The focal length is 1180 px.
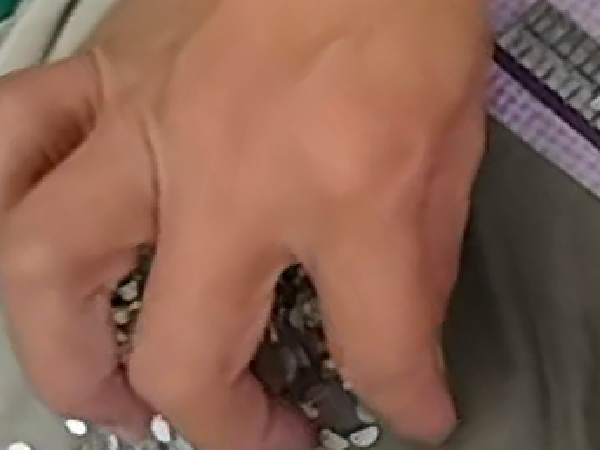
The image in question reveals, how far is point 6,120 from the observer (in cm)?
21.5

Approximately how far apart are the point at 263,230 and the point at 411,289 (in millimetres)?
29

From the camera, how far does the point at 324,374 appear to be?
0.269m

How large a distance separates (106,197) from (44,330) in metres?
0.025

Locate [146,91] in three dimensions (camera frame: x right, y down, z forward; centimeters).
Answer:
(-2.7, -2.4, 21.8)

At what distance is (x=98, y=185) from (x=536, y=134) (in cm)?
12.5

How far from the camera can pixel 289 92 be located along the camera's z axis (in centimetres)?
20.5

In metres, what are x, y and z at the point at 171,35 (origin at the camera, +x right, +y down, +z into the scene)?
(-0.023, -0.035, 0.222)

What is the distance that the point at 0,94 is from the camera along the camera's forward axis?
0.216 metres

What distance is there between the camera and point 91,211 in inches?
8.05

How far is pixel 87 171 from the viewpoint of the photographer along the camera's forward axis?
0.208m

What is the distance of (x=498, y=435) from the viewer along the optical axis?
25.8 centimetres

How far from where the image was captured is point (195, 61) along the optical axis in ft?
0.704

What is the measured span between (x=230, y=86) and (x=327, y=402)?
8.8cm

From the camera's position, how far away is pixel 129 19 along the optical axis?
0.234 m

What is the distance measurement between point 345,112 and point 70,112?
0.166 ft

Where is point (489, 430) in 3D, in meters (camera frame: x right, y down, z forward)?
(0.042, 0.045, 0.258)

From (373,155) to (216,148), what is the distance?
2.7 cm
